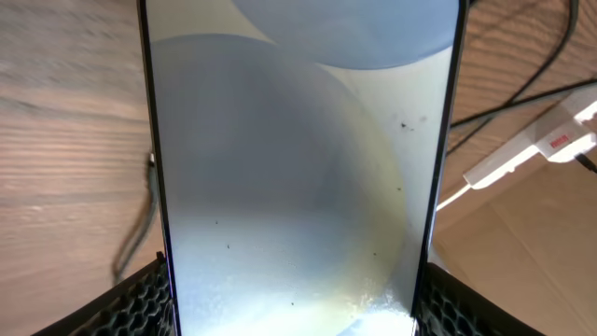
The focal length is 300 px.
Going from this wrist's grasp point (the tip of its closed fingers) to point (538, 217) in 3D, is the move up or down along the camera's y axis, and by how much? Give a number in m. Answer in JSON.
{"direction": "down", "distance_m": 0.086}

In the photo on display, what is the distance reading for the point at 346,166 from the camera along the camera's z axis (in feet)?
0.248

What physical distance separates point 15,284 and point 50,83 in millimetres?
191

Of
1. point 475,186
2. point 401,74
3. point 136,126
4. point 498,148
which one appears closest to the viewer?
point 401,74

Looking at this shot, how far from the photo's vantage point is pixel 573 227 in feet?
2.219

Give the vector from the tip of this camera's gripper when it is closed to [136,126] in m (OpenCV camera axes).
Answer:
(-0.077, -0.054, 0.048)

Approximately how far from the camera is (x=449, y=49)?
0.069 m

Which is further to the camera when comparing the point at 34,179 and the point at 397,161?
the point at 34,179

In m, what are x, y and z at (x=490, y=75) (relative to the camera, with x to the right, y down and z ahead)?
(0.152, -0.074, 0.239)

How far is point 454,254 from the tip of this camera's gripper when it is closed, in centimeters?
94.1

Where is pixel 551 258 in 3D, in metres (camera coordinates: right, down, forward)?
(0.597, 0.211, 0.709)

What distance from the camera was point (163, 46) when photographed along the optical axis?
0.069m

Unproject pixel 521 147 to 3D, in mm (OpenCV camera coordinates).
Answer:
(297, -28, 400)

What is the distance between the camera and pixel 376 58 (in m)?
0.069

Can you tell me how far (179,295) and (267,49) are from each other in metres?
0.072

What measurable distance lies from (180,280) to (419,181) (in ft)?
0.234

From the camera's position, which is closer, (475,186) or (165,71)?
(165,71)

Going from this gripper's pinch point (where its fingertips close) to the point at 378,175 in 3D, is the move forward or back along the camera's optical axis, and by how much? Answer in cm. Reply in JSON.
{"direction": "back", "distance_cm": 1.9}

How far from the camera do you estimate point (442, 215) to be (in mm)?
687

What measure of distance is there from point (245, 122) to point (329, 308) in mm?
57

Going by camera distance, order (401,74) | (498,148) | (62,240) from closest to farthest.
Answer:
(401,74)
(62,240)
(498,148)

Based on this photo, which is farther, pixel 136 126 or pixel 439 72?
pixel 136 126

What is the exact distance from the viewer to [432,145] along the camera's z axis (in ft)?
0.245

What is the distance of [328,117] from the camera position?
7.2 centimetres

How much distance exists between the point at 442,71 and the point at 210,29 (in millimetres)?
54

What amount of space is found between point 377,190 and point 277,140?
0.028 metres

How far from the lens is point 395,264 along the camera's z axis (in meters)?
0.083
